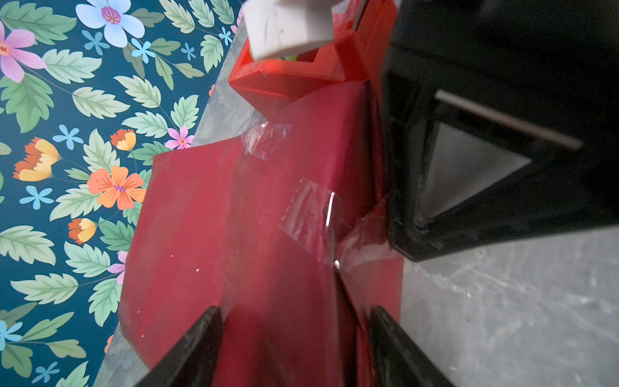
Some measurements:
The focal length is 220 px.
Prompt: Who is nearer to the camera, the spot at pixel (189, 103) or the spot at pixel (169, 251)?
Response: Looks like the spot at pixel (169, 251).

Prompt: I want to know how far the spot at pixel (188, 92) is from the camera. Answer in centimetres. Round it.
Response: Around 46 cm.

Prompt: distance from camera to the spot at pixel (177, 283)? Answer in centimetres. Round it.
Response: Somewhere near 13 cm.

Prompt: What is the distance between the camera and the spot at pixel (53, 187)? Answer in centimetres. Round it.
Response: Roughly 34 cm.

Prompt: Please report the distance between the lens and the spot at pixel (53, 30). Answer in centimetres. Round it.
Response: Maybe 33 cm.

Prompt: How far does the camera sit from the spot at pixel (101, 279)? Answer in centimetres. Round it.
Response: Depth: 38 cm.

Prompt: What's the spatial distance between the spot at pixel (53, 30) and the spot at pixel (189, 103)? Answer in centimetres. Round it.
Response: About 20 cm.

